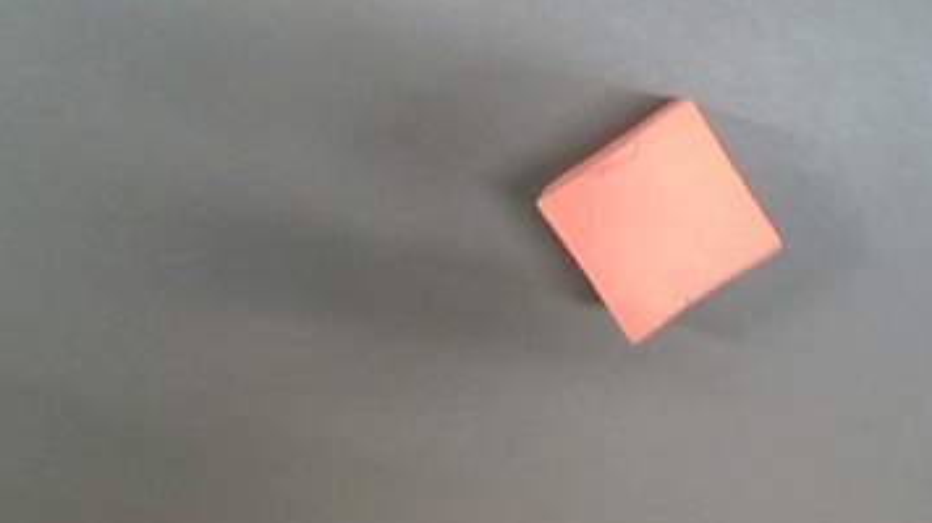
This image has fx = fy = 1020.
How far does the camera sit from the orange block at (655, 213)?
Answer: 347 mm
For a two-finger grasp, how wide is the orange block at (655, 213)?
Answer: 62 mm
